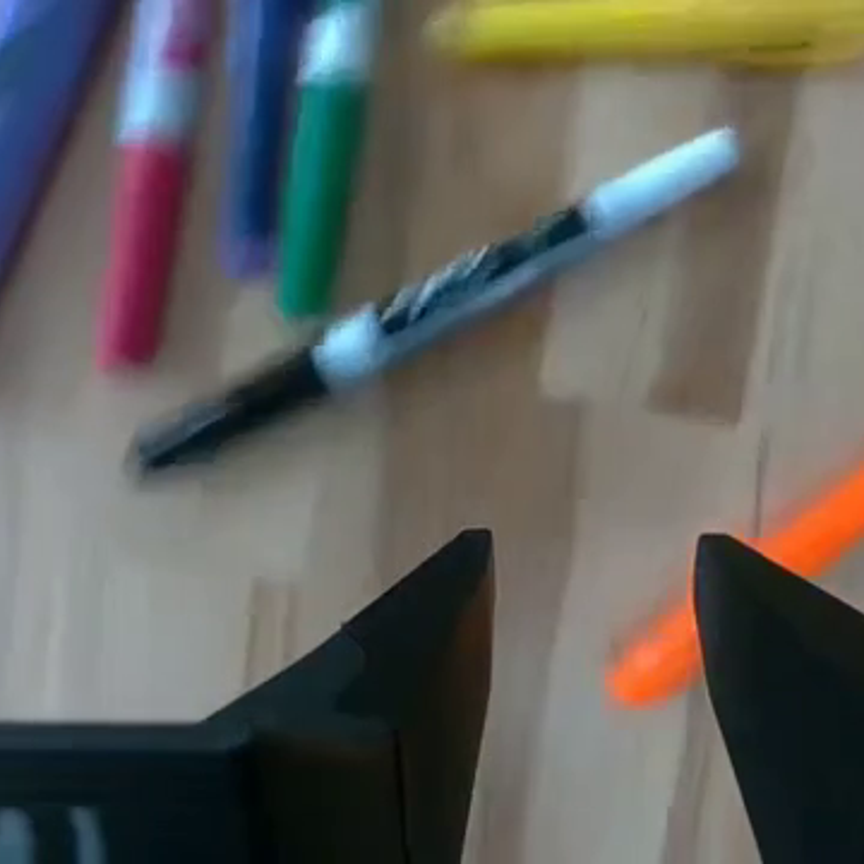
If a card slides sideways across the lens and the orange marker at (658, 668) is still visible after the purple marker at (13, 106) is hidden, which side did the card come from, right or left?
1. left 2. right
1
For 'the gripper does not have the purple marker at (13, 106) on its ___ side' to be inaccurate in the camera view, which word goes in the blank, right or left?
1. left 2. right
1
